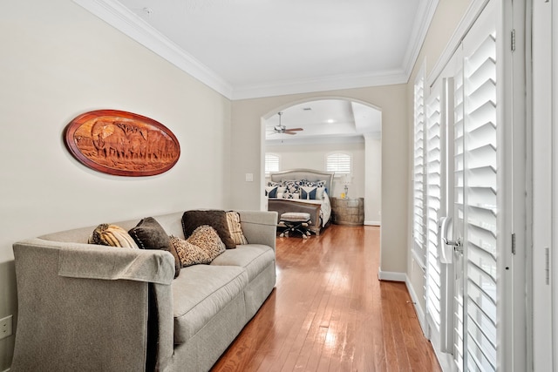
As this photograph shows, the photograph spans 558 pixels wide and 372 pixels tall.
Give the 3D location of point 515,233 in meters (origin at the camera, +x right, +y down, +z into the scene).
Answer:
(0.75, 0.15, 0.91)

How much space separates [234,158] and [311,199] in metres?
3.65

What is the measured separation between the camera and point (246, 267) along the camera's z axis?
2373 millimetres

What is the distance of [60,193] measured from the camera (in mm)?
1921

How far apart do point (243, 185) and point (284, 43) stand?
1.97 m

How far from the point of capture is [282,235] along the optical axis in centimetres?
629

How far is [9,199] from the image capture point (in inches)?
64.7

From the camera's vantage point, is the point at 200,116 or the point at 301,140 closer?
the point at 200,116

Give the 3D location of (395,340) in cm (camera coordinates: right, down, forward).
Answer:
(87, 115, 214)

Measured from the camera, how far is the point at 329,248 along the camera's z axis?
5.11 m

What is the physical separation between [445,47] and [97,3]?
244 centimetres

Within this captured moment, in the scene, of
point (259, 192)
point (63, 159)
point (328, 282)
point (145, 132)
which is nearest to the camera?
point (63, 159)

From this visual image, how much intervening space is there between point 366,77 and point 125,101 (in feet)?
8.91

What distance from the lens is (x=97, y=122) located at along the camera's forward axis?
2.14 meters

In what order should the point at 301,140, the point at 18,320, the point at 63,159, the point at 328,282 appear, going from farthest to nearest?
the point at 301,140
the point at 328,282
the point at 63,159
the point at 18,320

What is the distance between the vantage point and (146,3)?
224cm

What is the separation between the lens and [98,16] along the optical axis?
2172 millimetres

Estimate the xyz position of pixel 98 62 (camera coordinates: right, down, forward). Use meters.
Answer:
(-1.37, -0.94, 2.19)

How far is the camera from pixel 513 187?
91 cm

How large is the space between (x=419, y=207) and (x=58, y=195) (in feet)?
9.23

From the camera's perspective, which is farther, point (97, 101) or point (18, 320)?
point (97, 101)

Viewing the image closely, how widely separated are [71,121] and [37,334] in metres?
1.32

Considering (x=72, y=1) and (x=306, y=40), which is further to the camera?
(x=306, y=40)
